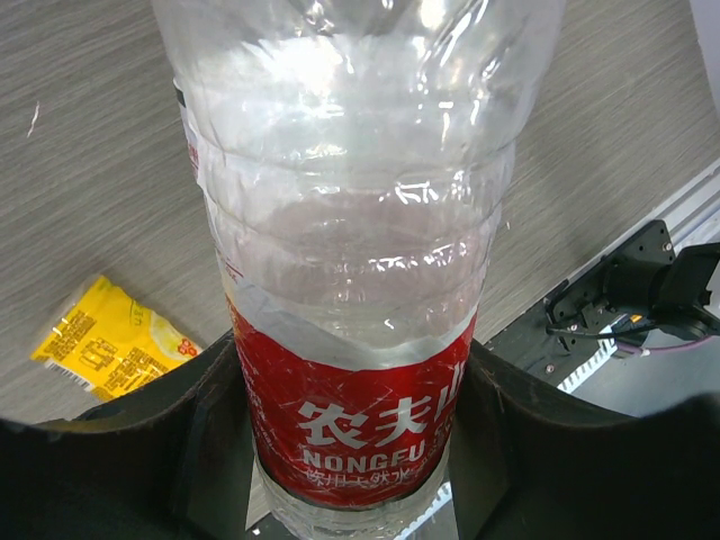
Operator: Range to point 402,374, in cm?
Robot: 7.5
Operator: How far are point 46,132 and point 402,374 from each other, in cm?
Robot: 35.0
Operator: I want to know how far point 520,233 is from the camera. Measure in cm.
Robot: 47.2
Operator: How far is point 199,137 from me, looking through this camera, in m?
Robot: 0.067
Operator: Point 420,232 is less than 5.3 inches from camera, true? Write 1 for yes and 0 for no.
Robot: 1
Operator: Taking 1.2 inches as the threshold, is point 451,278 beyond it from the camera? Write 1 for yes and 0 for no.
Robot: 1
